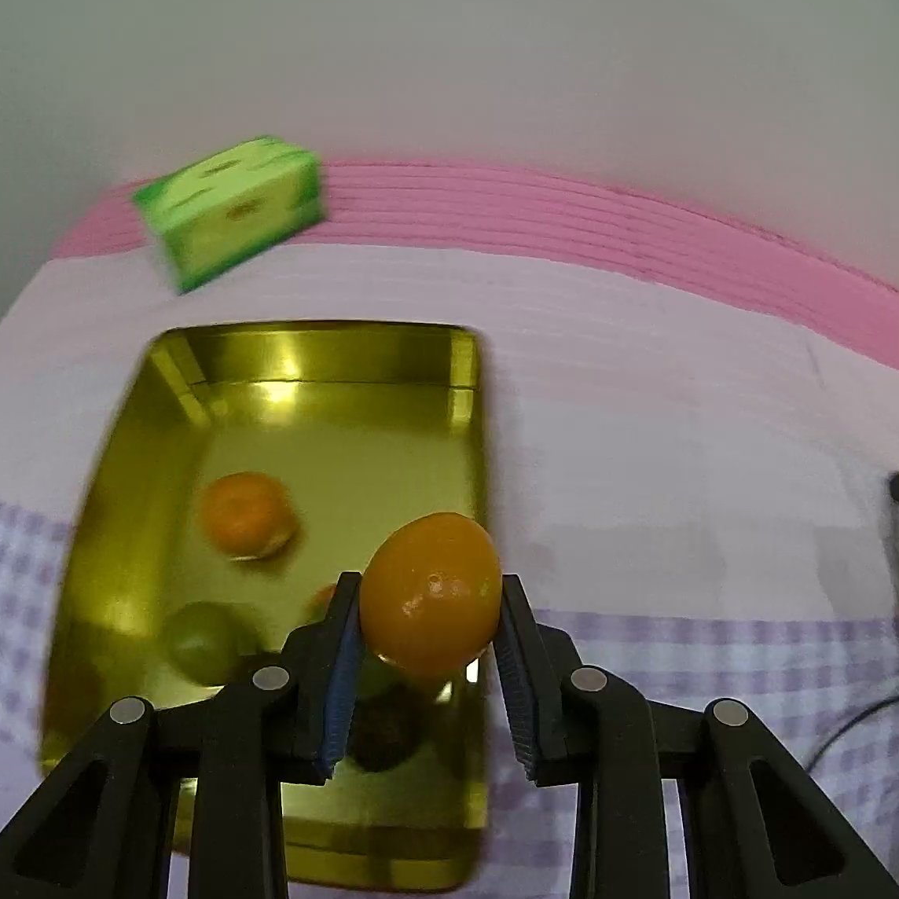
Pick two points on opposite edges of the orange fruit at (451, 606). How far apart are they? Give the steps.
Actual span ≈ 3.1 cm
Opposite edges: (376, 553), (493, 636)
Span in the image = √((493 − 376)² + (636 − 553)²) = 143 px
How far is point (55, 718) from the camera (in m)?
0.131
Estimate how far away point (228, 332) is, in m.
0.226
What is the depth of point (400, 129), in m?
0.373
